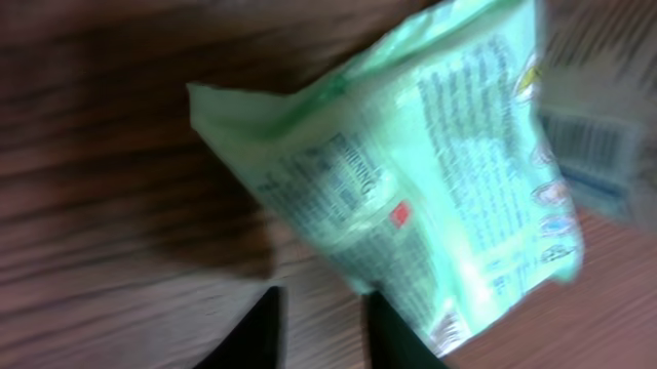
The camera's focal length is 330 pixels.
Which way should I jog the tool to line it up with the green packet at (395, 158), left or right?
right
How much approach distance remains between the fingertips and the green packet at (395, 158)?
0.7 centimeters
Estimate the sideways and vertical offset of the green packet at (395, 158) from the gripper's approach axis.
1.8 centimeters right, 4.2 centimeters up
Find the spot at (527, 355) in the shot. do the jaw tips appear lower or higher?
higher
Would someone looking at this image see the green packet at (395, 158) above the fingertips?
yes
